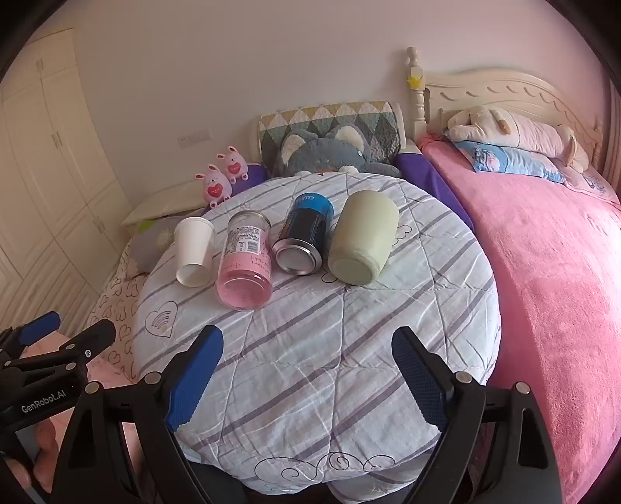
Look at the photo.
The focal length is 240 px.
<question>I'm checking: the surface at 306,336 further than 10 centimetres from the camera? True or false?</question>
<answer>true</answer>
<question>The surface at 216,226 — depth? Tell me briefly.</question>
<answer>About 45.1 centimetres.</answer>
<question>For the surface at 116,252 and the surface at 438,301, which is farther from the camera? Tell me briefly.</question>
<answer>Farther: the surface at 116,252</answer>
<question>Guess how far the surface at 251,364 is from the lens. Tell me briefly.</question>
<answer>Depth: 23.5 centimetres.</answer>
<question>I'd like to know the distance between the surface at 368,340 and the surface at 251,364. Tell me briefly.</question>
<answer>Roughly 12.4 centimetres.</answer>
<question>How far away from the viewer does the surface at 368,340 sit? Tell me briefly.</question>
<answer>Roughly 22.8 centimetres from the viewpoint.</answer>
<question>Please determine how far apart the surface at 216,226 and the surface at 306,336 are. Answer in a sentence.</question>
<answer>They're about 31.0 centimetres apart.</answer>
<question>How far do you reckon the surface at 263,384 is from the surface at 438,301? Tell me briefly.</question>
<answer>Approximately 20.9 centimetres.</answer>
